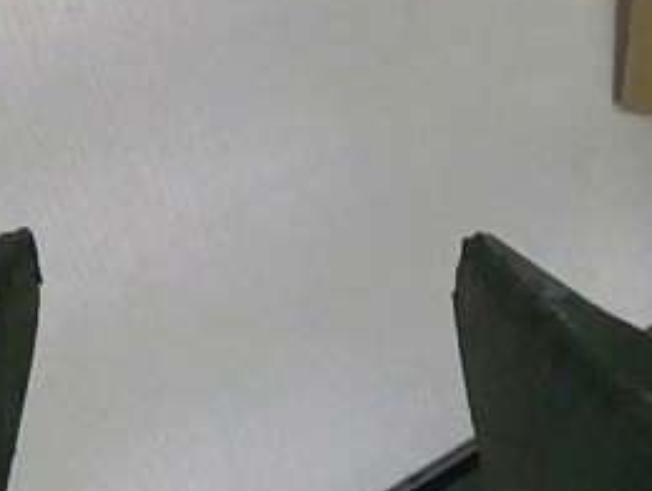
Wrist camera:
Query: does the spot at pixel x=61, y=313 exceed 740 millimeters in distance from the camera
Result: no
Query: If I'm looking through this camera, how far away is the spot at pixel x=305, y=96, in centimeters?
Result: 41.5 centimeters
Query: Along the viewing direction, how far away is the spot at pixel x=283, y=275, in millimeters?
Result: 434 millimeters
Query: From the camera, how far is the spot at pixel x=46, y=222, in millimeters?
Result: 373 millimeters
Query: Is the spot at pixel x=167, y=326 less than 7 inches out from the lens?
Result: no
